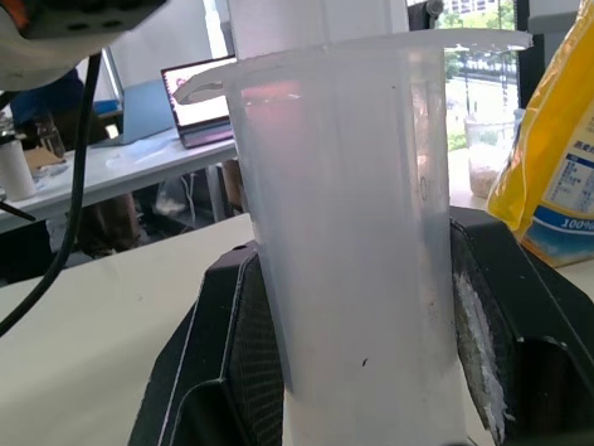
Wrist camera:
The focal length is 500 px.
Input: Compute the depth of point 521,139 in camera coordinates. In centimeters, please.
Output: Approximately 35 centimeters.
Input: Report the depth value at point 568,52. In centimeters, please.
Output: Approximately 30 centimeters.
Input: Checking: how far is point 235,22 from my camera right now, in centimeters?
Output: Approximately 8 centimeters.
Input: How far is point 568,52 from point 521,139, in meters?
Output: Approximately 0.07 meters.
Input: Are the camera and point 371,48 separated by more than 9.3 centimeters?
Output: Nope.
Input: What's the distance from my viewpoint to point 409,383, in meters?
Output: Approximately 0.09 meters.
